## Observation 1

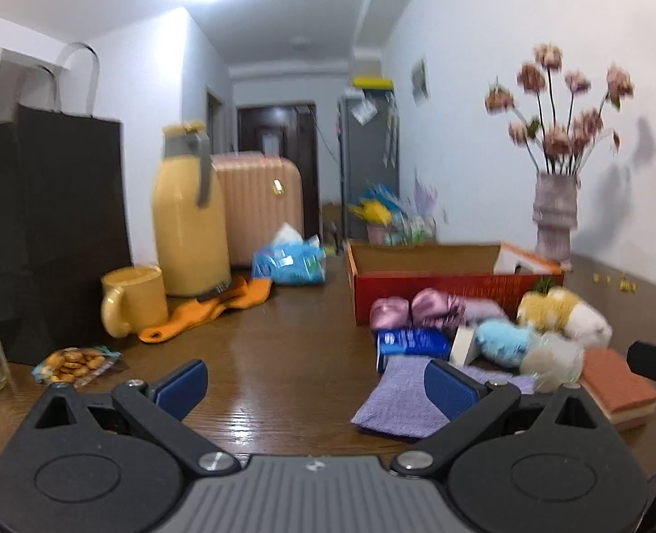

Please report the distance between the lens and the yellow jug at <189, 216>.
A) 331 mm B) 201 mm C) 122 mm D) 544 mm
D
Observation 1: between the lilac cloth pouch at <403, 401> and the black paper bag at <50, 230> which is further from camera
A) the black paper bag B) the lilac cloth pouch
A
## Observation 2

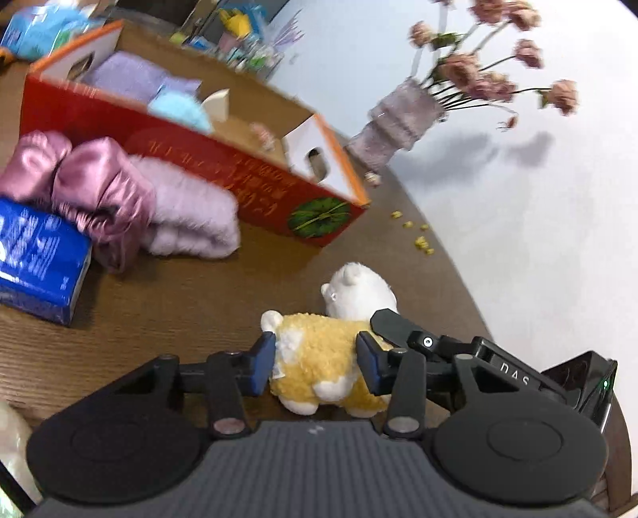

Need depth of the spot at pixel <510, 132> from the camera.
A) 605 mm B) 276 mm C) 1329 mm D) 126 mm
A
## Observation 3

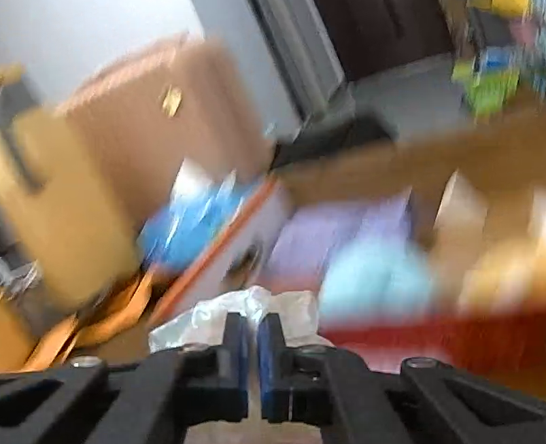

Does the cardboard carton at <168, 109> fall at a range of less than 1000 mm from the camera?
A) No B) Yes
B
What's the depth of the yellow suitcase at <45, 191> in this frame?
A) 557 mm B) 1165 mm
A
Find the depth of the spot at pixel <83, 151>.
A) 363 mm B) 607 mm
B
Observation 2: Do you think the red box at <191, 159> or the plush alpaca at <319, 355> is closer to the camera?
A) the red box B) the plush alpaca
B
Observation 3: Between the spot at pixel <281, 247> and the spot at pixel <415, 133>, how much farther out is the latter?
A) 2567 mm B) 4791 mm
A
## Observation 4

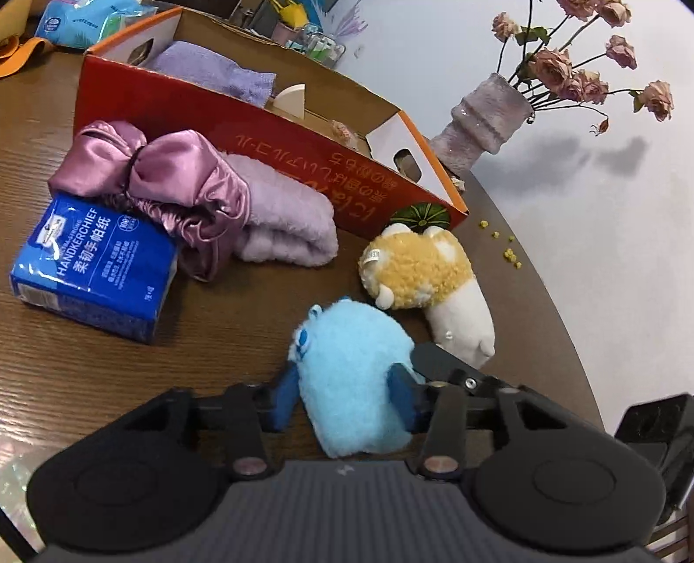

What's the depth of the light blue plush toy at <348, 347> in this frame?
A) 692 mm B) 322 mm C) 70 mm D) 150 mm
D
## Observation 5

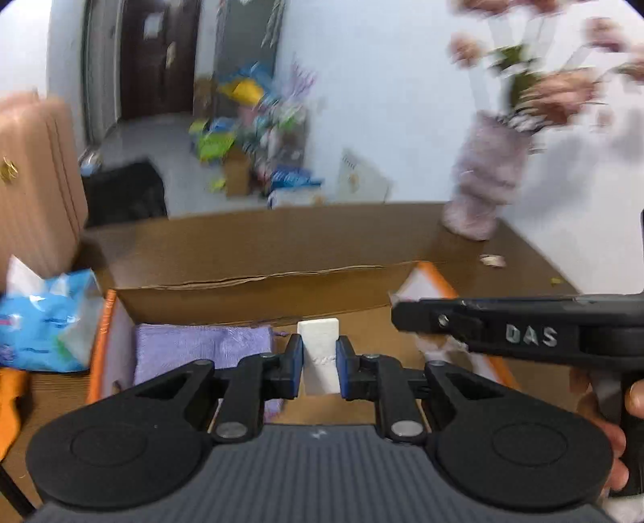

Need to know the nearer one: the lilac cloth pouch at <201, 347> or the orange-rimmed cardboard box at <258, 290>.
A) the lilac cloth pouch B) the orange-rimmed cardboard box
A
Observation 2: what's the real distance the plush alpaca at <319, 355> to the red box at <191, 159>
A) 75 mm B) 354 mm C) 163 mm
C
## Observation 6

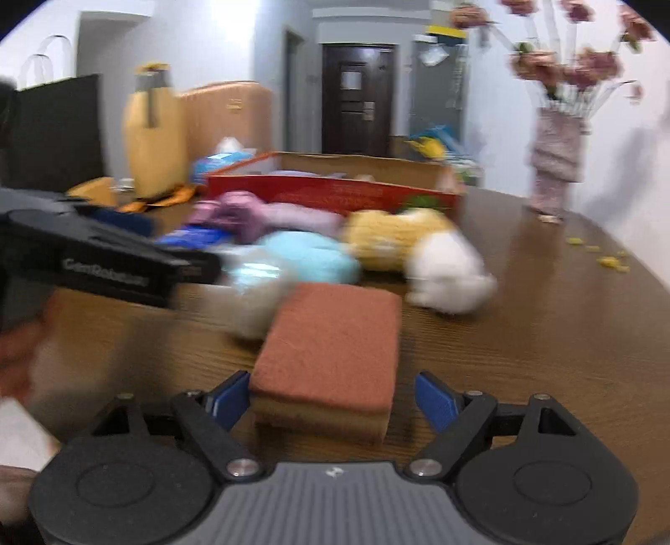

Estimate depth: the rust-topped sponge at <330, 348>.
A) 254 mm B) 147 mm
B
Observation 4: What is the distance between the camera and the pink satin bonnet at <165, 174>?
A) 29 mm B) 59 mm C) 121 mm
C
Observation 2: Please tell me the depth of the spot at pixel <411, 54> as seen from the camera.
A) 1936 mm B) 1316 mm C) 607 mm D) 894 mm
D
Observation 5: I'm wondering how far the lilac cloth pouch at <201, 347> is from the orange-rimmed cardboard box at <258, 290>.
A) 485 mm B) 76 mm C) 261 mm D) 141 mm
B
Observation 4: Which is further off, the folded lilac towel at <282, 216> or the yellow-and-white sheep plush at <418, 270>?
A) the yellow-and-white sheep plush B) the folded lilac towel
A
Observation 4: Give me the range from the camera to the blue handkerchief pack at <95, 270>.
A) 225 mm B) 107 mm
B
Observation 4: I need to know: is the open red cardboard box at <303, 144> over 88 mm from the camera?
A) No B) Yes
B
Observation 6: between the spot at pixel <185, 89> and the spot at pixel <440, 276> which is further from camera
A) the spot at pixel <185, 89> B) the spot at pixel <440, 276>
A
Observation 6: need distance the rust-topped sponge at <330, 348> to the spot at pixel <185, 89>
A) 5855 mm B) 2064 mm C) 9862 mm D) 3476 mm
D
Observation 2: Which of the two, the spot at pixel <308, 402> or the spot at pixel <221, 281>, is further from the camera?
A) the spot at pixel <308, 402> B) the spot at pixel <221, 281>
B
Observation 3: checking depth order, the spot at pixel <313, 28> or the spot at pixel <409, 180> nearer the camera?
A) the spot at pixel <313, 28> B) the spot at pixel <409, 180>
B
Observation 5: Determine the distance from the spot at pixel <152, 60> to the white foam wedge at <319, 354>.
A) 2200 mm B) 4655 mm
B
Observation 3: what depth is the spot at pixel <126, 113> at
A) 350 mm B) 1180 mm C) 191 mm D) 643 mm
D
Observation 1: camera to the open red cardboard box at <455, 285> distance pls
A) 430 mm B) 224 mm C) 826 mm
A
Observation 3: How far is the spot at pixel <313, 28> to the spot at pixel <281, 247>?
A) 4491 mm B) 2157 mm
A
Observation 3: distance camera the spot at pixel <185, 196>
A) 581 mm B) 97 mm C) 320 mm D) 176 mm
A
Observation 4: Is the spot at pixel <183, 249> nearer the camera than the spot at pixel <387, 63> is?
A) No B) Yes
B
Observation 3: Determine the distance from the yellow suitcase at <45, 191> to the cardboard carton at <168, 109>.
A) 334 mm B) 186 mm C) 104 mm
B
